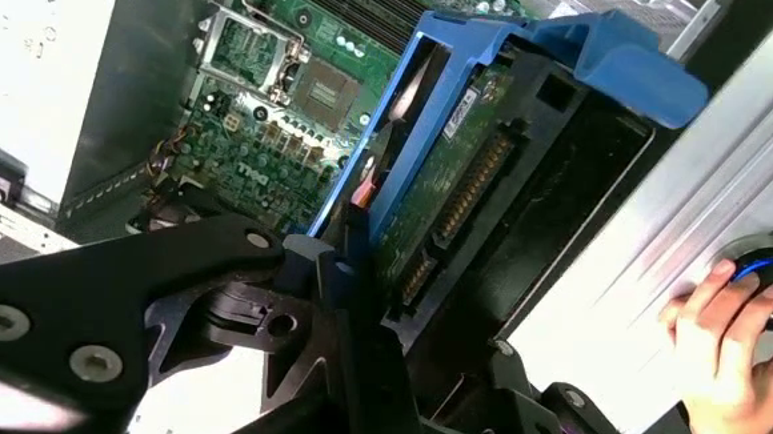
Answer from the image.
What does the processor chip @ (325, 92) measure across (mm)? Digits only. 43
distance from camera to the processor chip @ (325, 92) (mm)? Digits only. 391
